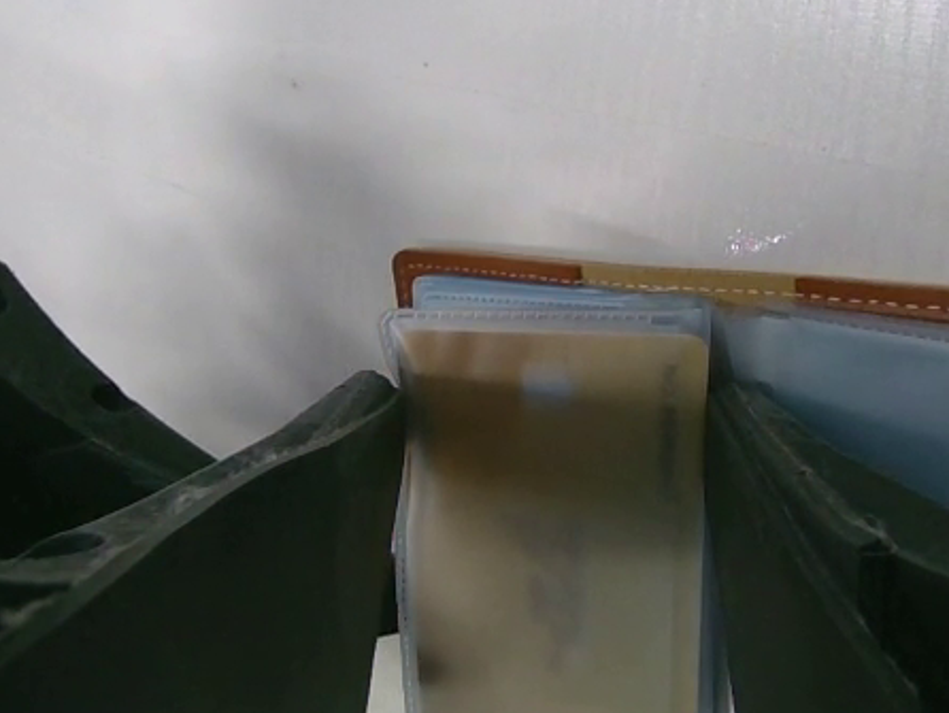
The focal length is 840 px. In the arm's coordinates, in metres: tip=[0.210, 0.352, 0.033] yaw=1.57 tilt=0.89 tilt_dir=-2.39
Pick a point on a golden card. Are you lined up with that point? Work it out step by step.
Golden card: at (556, 518)
Where the gripper would land, going straight down: (555, 400)
Gap right in the picture ~ 0.004 m
Gap up in the picture ~ -0.021 m
Picture right, in the arm's axes = (cos(yaw), sin(yaw)) = (cos(1.57), sin(1.57)) = (0.001, 1.000)
Picture up, in the arm's axes = (-sin(yaw), cos(yaw)) = (-1.000, 0.001)
Move = gap right * picture right + gap up * picture up = 0.004 * (0.001, 1.000) + (-0.021) * (-1.000, 0.001) = (0.021, 0.004) m
Target = tip + move = (0.210, 0.352) + (0.021, 0.004) = (0.231, 0.356) m
Length of the move = sqrt(0.021**2 + 0.004**2) = 0.021 m
Lined up (within 0.02 m)? 0.021 >= 0.02, so no
